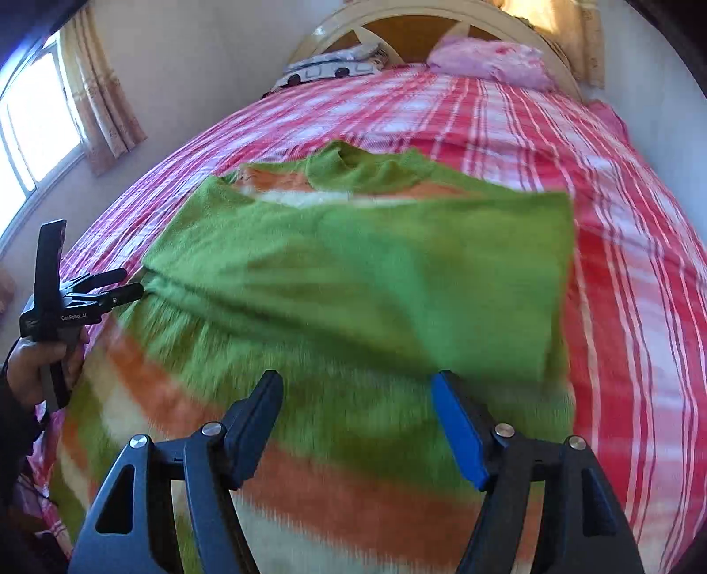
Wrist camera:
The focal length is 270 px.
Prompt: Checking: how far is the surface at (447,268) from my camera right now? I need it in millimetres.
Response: 136 mm.

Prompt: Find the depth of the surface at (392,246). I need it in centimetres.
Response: 16 cm.

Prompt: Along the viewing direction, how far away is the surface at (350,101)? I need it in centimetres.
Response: 55 cm.

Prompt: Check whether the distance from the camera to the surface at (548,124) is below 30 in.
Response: Yes.

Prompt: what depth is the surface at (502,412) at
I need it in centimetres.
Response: 11 cm.

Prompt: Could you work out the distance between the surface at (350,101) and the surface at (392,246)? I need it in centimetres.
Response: 62 cm.

